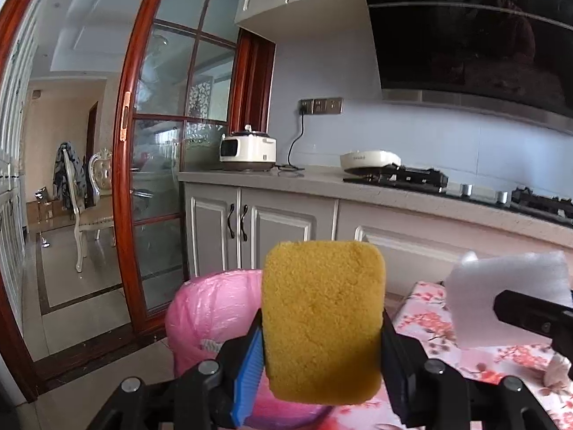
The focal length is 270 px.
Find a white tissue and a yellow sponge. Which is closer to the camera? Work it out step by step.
White tissue: pixel (474, 283), depth ≈ 14.8 cm
Yellow sponge: pixel (322, 289), depth ≈ 10.2 cm
Depths: 10.2 < 14.8
Closer to the camera: yellow sponge
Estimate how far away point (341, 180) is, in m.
0.763
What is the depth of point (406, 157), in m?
1.139
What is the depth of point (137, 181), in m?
1.021
